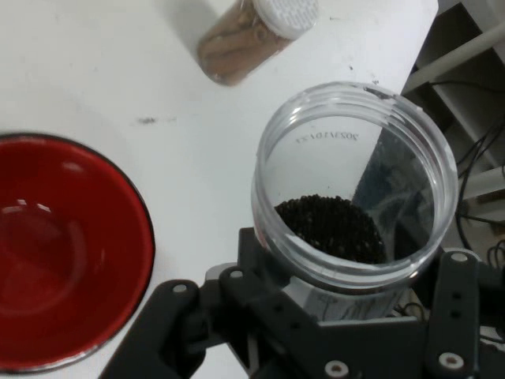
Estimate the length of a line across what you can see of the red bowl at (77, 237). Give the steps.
Actual size ≈ 14.2 cm
Edges: (77, 144), (77, 358)
Apparent size = 358 − 144 = 214 px
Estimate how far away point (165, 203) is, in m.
0.430
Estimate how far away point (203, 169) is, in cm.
46.1
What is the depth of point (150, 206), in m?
0.422
